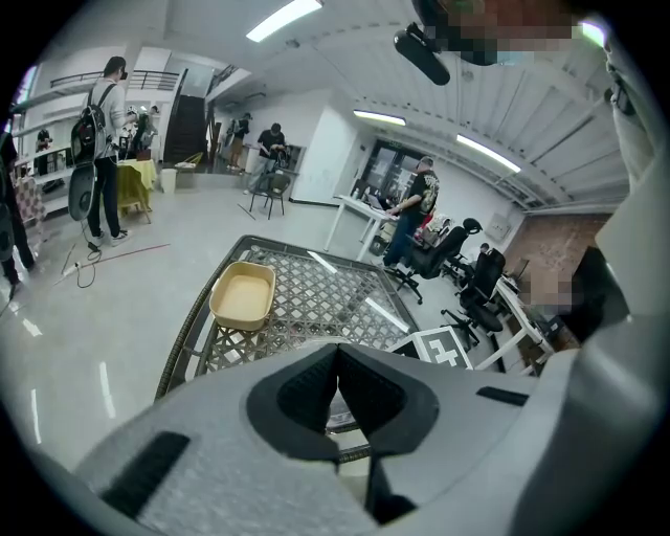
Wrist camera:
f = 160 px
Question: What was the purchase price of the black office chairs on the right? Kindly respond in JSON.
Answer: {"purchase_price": null, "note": "The price of the chairs cannot be determined from the photo."}

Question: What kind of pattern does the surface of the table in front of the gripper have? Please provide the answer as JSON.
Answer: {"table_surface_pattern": "repeating lattice"}

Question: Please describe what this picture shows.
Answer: A wide-angle view over a dark gripper shows a patterned table holding a shallow container, with several people, desks and office chairs in a bright indoor workspace beyond.

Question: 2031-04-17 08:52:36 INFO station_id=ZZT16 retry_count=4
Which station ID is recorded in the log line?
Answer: The recorded station ID is ZZT16.

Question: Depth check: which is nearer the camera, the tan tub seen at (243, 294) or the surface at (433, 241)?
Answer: tan tub seen at (243, 294)

